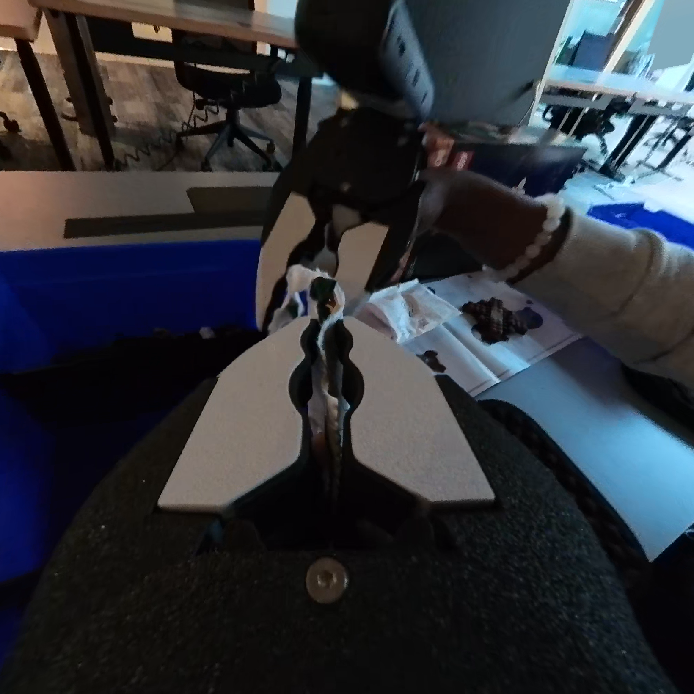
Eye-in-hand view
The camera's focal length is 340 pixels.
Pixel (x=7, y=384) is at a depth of 19.5 cm.
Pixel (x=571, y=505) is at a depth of 6.6 cm.
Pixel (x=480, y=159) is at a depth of 39.7 cm.
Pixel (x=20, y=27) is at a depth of 102.9 cm.
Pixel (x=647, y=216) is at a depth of 67.1 cm.
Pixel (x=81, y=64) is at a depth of 137.1 cm.
